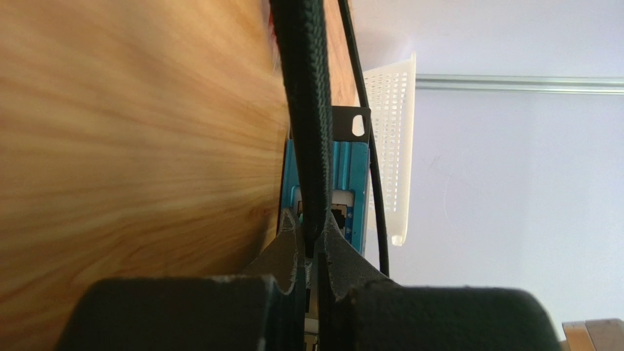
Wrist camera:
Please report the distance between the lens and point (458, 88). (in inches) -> 30.8 inches.
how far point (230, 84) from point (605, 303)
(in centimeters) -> 89.7 centimeters.
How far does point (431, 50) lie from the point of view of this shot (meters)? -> 0.669 meters.
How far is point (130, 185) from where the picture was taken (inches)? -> 2.4 inches.
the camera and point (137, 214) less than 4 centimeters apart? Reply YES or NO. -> NO.
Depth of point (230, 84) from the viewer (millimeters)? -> 102 millimeters.
